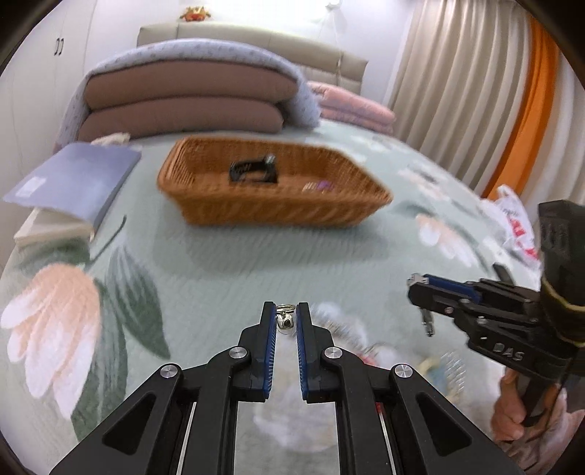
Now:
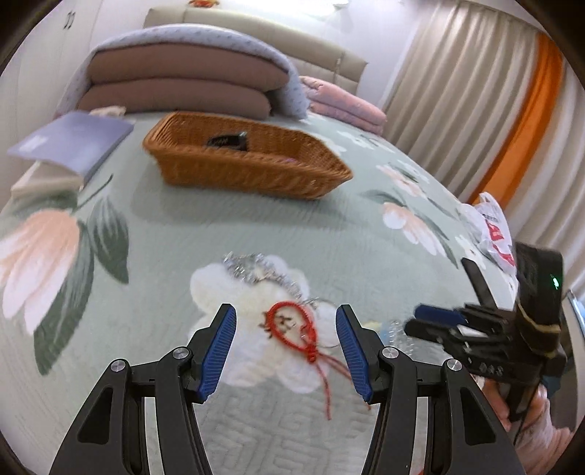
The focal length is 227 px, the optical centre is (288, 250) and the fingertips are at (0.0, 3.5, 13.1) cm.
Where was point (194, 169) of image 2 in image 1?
[222, 209]
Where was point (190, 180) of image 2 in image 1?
[217, 220]
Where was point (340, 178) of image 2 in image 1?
[380, 203]
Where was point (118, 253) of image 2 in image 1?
[151, 321]
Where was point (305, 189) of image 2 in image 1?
[343, 218]
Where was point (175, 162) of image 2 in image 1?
[200, 204]
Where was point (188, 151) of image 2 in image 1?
[214, 191]
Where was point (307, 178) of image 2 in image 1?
[346, 207]
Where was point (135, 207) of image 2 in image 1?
[159, 258]
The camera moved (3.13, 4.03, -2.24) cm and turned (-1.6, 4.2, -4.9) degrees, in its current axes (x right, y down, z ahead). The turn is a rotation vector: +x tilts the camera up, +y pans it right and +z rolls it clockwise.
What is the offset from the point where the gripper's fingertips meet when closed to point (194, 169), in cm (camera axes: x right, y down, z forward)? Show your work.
Match in image 1: (222, 209)
Lens distortion: too large to triangulate
Estimated depth ≈ 23.7 cm
Right of the camera ≈ -11.0 cm
Down from the camera ≈ -9.4 cm
Offset = (right, down, depth) − fingertips = (-11.0, -9.4, 23.7) − (0.0, 3.5, 13.1) = (-11.0, -12.9, 10.6) cm
Between the fingers? no
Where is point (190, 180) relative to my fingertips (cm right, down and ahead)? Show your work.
Match in image 1: (217, 220)
Lens distortion: too large to triangulate
Estimated depth ≈ 25.4 cm
Right of the camera ≈ -12.2 cm
Down from the camera ≈ -8.7 cm
Offset = (right, down, depth) − fingertips = (-12.2, -8.7, 25.4) − (0.0, 3.5, 13.1) = (-12.2, -12.2, 12.3) cm
Between the fingers? no
